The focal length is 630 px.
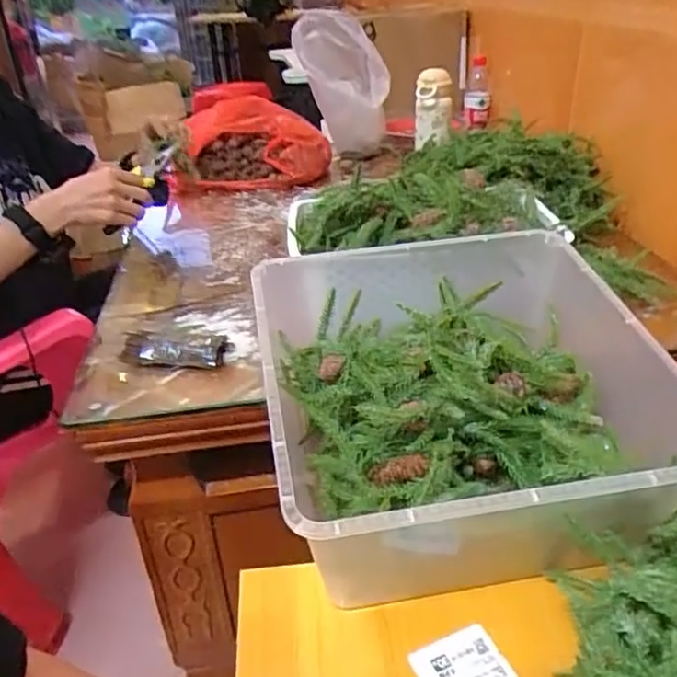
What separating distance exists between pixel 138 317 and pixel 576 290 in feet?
1.77

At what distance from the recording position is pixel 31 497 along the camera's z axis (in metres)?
1.36

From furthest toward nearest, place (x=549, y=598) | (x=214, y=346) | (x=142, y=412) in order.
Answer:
(x=214, y=346) → (x=142, y=412) → (x=549, y=598)

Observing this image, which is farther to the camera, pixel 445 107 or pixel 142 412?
pixel 445 107

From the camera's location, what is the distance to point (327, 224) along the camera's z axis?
2.408 feet

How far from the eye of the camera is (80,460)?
136.5 cm

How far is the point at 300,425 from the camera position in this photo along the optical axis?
1.879 ft

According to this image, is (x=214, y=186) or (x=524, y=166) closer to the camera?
(x=524, y=166)

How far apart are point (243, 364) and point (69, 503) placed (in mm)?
860

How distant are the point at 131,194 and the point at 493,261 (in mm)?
499

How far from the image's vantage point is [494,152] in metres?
1.05

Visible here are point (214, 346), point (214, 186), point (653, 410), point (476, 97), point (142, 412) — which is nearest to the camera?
point (142, 412)

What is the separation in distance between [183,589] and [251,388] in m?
0.33

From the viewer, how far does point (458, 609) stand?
465 millimetres

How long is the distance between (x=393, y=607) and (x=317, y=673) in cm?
7.6

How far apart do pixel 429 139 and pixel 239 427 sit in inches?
37.93

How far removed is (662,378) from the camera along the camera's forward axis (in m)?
0.76

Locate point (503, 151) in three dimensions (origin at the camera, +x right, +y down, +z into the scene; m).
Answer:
(0.271, -0.307, 1.034)

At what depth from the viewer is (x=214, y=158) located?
143.8cm

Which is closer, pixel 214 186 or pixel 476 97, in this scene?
pixel 214 186

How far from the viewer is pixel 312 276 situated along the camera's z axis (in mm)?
691

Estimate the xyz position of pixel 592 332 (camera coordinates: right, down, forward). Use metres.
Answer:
(0.301, -0.007, 0.747)

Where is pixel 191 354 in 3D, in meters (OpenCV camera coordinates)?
(-0.166, 0.018, 0.714)
